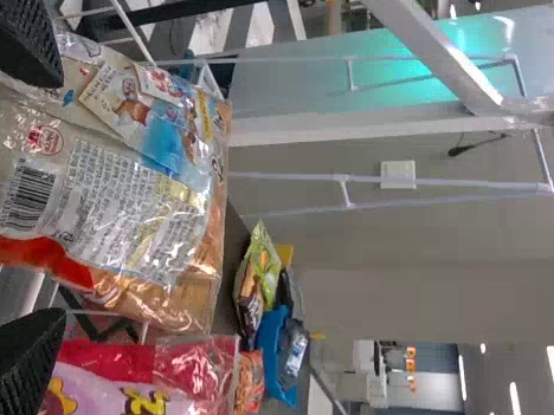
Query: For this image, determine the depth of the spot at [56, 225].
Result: 8.6 in
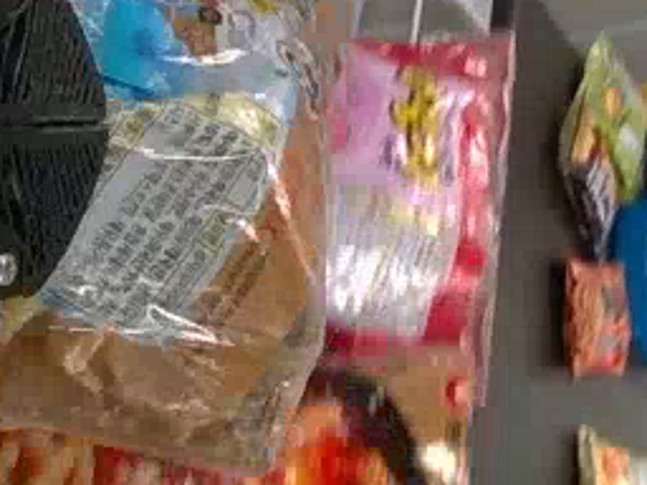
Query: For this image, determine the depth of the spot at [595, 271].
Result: 55.5 in
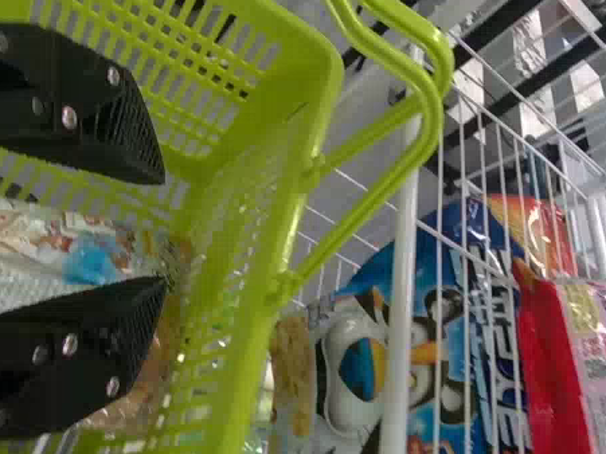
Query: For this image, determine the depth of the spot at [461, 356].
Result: 16.3 in
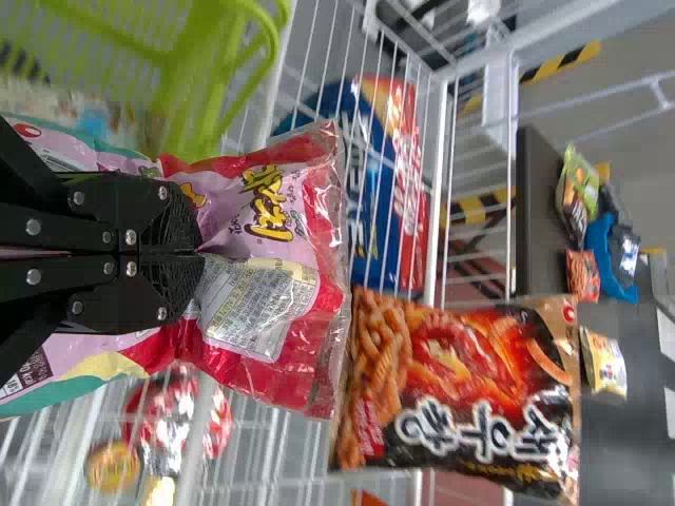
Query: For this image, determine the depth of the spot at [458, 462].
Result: 12.9 in
